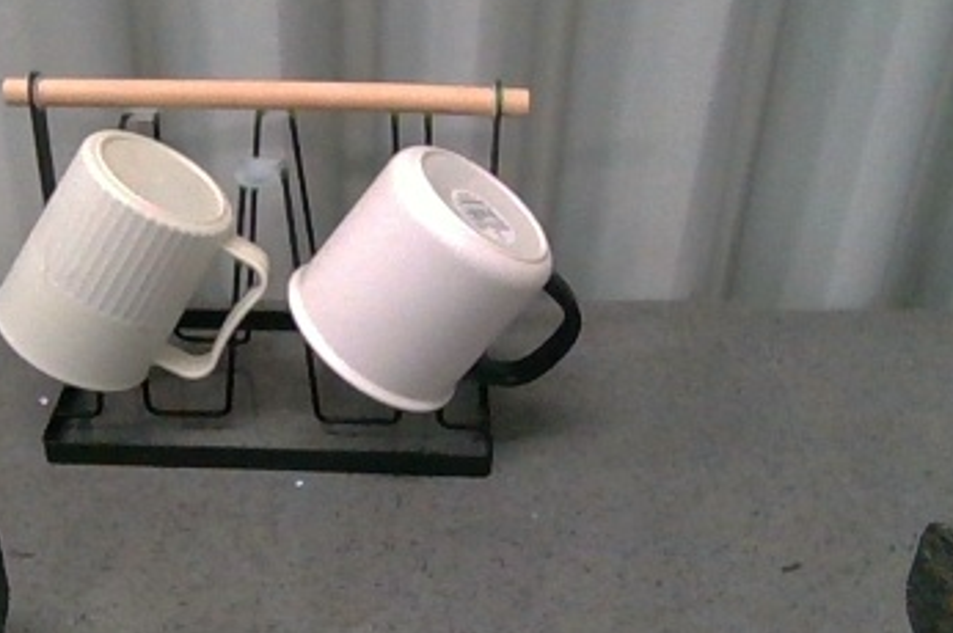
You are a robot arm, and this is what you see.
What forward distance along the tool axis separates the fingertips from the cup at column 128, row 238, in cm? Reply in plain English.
The forward offset of the cup at column 128, row 238 from the gripper's fingertips along the approach axis is 34.3 centimetres.
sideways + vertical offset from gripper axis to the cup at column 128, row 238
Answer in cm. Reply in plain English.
The alignment correction needed for the cup at column 128, row 238 in the gripper's frame is 10.2 centimetres left and 14.0 centimetres down.
